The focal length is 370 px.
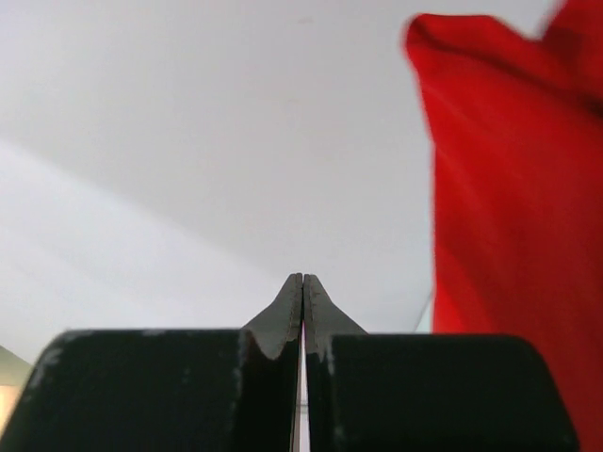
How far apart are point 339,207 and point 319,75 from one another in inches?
7.08

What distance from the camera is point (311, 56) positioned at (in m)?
0.333

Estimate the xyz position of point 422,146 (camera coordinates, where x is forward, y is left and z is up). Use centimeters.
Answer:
(40.0, -12.7, 9.0)

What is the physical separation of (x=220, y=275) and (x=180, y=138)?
0.887 ft

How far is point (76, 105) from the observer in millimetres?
381

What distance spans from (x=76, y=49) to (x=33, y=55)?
0.147ft

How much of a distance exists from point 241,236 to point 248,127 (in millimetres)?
186

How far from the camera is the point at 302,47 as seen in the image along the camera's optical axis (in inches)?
12.89

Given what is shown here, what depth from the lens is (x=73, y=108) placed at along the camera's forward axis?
383 millimetres

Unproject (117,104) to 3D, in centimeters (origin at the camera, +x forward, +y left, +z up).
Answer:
(37.8, 20.0, 13.0)

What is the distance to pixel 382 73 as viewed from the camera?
0.342 meters

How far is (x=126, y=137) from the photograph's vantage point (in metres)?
0.409

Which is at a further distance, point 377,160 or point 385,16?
point 377,160

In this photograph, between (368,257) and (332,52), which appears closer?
(332,52)

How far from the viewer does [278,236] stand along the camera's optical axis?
52.6cm

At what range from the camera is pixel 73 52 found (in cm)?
33.7

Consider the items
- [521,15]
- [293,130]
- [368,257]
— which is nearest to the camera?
[521,15]

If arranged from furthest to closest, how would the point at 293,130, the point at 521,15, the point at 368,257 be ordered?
the point at 368,257 → the point at 293,130 → the point at 521,15

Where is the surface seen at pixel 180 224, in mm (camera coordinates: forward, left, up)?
(516, 180, 5)

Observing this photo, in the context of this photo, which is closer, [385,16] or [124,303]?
[385,16]

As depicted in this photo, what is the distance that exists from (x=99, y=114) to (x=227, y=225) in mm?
206

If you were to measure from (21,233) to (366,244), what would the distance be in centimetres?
52.7

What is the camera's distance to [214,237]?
535 mm
